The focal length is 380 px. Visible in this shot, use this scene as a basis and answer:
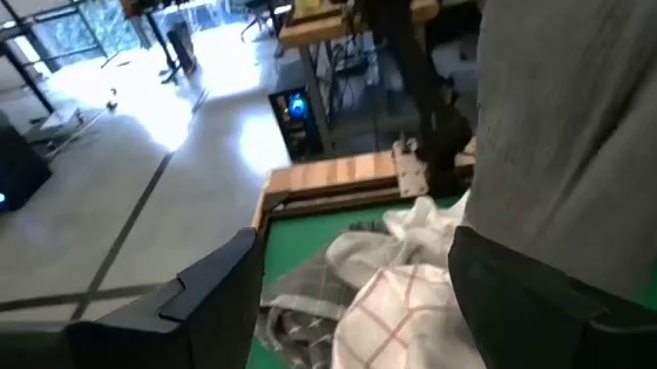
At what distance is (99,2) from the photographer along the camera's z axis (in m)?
4.218

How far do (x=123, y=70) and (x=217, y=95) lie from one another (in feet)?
5.857

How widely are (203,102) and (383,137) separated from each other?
2062 mm

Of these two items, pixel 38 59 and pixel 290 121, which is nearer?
pixel 290 121

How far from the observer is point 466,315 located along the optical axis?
0.096m

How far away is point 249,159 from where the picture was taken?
104.31 inches

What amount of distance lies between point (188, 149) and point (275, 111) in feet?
3.365

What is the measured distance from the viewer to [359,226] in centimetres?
68.4

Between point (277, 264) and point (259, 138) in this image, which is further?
point (259, 138)

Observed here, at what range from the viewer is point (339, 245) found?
60.8 cm

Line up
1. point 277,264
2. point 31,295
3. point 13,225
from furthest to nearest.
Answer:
point 13,225 > point 31,295 > point 277,264

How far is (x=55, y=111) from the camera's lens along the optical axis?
3.859 metres

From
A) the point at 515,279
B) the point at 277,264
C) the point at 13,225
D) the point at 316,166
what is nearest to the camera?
the point at 515,279

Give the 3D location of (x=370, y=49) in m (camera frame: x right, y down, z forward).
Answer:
(0.329, -1.073, 3.017)

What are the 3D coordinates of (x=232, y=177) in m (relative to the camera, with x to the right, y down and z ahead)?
(-0.641, -0.047, 2.531)

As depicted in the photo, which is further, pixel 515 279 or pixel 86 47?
pixel 86 47

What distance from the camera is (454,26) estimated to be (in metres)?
2.293

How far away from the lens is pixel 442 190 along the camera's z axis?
74.8cm

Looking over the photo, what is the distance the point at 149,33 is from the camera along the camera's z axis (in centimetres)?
438.8

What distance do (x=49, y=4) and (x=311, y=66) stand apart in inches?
157.38

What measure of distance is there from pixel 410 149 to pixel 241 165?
1.930 m

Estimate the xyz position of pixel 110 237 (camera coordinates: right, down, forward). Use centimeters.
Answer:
(-133.5, 32.4, 228.8)

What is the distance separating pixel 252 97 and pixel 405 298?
10.599ft
